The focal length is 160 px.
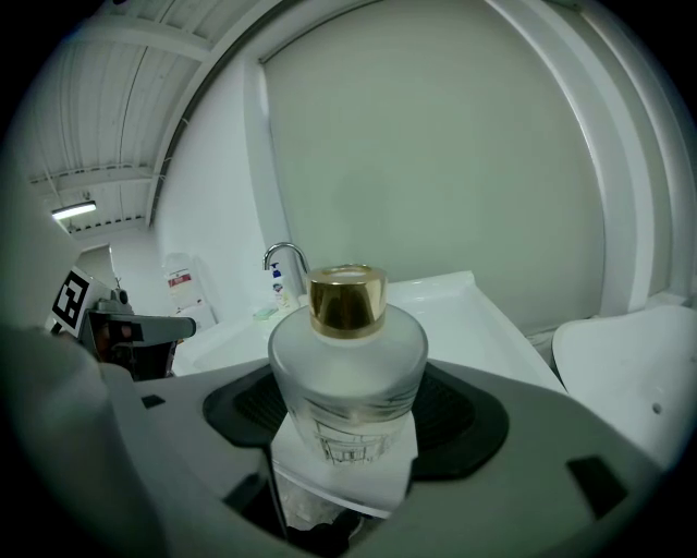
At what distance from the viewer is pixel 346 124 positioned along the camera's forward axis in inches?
19.39

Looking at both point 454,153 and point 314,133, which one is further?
point 314,133

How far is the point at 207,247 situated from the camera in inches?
32.44

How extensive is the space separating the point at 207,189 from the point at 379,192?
3.128 feet

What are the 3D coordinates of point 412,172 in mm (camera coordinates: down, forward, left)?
(-345, 469, -204)

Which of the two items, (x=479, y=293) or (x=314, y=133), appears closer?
(x=479, y=293)

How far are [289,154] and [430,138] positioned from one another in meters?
0.585

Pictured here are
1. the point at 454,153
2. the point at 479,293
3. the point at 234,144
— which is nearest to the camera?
the point at 479,293

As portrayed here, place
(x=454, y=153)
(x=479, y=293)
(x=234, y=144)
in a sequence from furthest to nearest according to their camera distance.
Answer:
(x=234, y=144) → (x=454, y=153) → (x=479, y=293)

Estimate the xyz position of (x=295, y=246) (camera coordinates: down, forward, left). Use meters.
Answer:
(-0.096, 0.496, 0.170)

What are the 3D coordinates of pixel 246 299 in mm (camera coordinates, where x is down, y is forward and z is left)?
(111, 763, 533)

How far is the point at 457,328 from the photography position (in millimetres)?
266

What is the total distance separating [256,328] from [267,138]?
0.855 meters

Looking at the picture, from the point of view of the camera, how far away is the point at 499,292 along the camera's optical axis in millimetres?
452

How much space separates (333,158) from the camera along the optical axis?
1.814ft

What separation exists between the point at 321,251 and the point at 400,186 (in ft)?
1.277

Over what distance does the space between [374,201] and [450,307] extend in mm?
422

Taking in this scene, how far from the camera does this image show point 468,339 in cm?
22.9

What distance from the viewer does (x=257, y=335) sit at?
50.1cm

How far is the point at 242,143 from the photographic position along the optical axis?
1.725 ft

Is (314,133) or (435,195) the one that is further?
(314,133)

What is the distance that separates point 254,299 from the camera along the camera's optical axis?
2.400 feet

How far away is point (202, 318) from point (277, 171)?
1.110 meters
